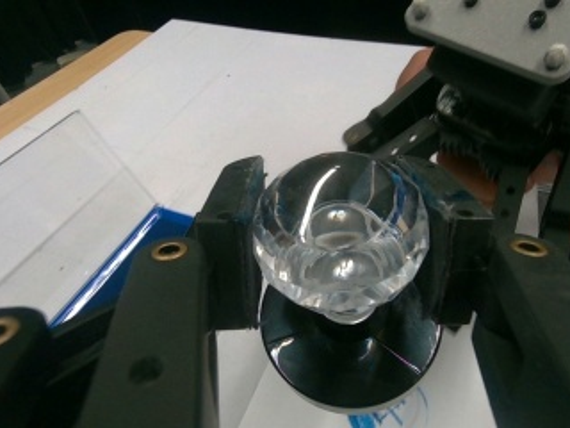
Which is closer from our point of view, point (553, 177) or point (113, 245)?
point (553, 177)

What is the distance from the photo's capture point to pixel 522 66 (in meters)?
0.105

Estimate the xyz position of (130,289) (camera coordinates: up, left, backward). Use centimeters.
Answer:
(-1.3, 2.6, -6.9)

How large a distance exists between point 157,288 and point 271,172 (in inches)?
10.78

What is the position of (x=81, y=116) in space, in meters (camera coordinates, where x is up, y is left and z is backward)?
(0.062, 0.129, -0.253)

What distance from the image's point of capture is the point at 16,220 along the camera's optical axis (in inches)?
9.37

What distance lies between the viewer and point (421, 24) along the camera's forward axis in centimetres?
12.2

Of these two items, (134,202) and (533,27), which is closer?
(533,27)

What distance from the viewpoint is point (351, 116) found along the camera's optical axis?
15.15 inches

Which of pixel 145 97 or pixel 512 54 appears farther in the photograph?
pixel 145 97

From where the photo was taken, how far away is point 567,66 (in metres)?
0.099

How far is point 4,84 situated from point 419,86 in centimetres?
221.7

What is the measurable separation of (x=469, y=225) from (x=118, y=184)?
263 mm

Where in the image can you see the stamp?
(339, 234)

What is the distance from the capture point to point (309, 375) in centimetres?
9.5

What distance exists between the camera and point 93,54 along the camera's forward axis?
0.562m

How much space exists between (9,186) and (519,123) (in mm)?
262

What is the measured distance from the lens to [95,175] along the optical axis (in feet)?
0.881
